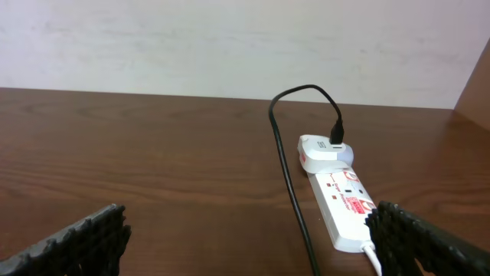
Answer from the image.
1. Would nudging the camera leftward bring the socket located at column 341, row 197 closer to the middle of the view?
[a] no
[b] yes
a
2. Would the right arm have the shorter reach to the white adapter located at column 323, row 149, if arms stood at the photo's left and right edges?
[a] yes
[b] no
a
